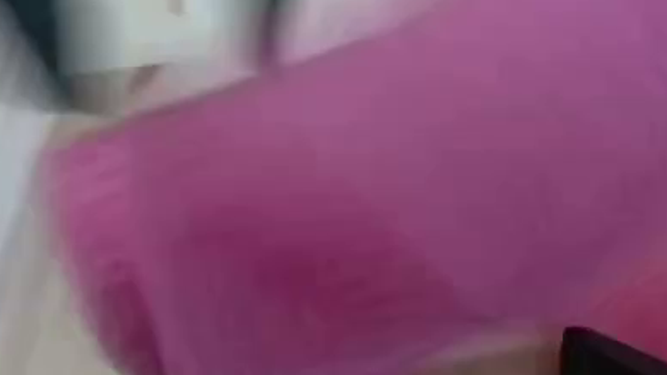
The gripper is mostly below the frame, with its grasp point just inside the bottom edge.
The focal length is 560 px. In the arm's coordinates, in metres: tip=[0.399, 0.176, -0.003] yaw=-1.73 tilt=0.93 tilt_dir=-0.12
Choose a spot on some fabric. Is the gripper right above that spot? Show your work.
Fabric: pixel (662, 101)
Where the gripper would land: (422, 356)
Offset right in the picture: about 0.062 m
Offset up in the picture: about 0.063 m
Picture right, in the arm's axes = (cos(yaw), sin(yaw)) = (cos(-1.73), sin(-1.73)) = (-0.159, -0.987)
Picture up, in the arm's axes = (-sin(yaw), cos(yaw)) = (0.987, -0.159)
Move = offset right * picture right + offset up * picture up = 0.062 * (-0.159, -0.987) + 0.063 * (0.987, -0.159) = (0.052, -0.071) m
Goal = tip + move = (0.399, 0.176) + (0.052, -0.071) = (0.451, 0.105) m
Length of the move = sqrt(0.052^2 + (-0.071)^2) = 0.088 m
Lined up (within 0.02 m)? 0.088 >= 0.02, so no
